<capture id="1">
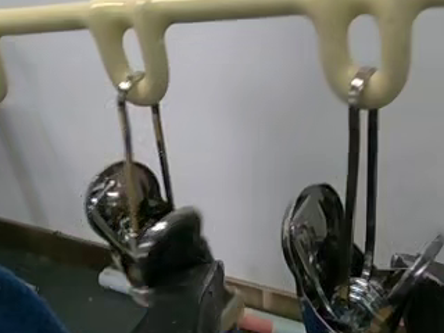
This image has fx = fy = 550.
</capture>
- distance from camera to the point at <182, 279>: 3.5 inches
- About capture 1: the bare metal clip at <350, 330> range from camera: 3.6 inches
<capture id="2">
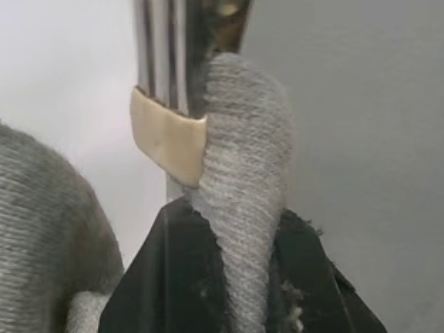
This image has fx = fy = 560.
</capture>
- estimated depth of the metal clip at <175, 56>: 3.2 inches
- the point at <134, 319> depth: 2.6 inches
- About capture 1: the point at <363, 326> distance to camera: 3.5 inches
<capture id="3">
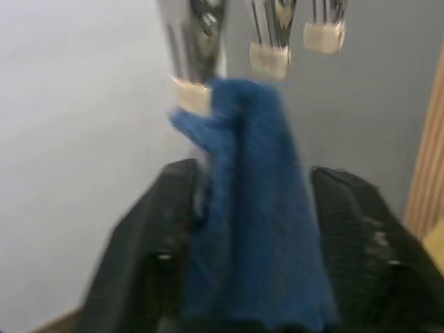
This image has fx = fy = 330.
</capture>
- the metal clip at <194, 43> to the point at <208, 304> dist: 2.7 inches
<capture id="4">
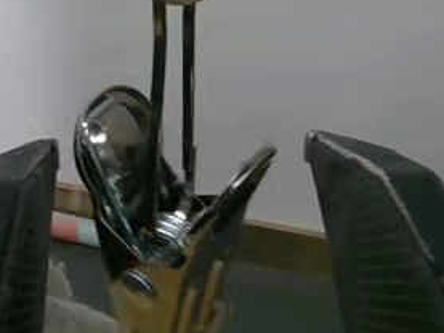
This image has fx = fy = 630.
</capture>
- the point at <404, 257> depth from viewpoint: 3.0 inches
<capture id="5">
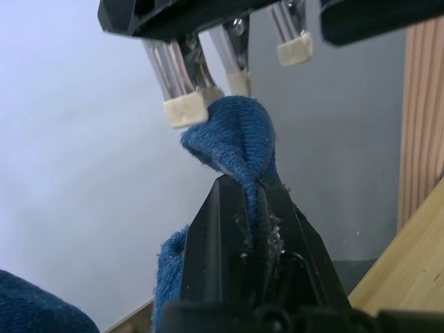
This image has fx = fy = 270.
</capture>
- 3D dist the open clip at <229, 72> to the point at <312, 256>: 4.6 inches
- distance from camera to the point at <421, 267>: 10.0 inches
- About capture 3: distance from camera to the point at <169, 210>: 2.9 inches
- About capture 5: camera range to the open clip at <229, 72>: 6.0 inches
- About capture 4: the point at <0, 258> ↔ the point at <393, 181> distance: 1.9 inches
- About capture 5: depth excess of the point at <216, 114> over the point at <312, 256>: 1.3 inches
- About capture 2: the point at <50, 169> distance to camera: 3.4 inches
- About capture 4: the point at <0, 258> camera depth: 2.7 inches
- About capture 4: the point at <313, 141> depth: 4.4 inches
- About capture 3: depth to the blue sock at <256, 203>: 3.6 inches
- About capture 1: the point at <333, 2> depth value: 3.4 inches
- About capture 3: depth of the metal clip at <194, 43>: 3.5 inches
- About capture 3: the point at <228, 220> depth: 3.5 inches
